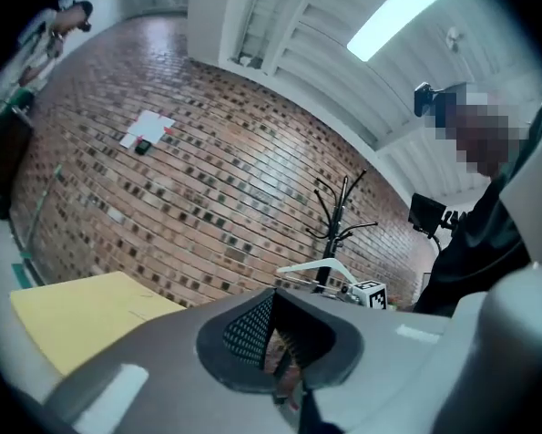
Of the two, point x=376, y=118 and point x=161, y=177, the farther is point x=376, y=118.
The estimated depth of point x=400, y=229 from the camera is 128.3 cm.
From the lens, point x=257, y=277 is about 72.8 cm away.
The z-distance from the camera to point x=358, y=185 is 111.4 cm.
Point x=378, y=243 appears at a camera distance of 109.4 cm.
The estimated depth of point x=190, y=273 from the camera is 62.6 cm.
